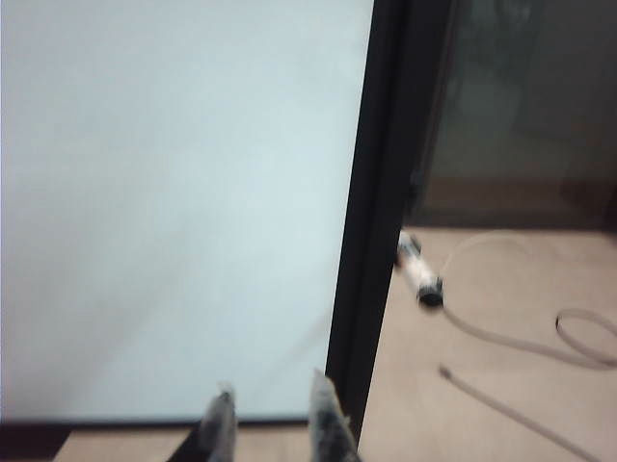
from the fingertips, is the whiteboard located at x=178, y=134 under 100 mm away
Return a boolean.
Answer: False
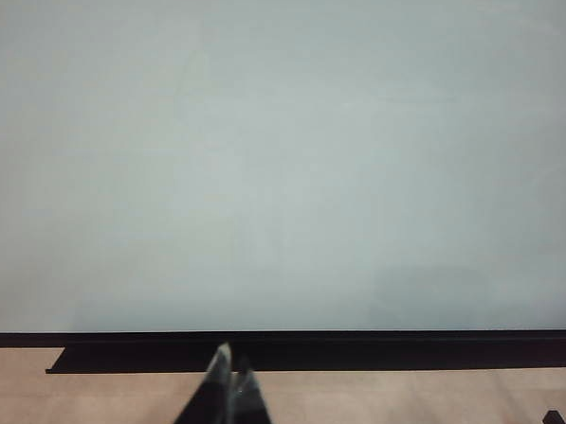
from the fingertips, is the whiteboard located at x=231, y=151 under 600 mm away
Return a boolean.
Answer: True
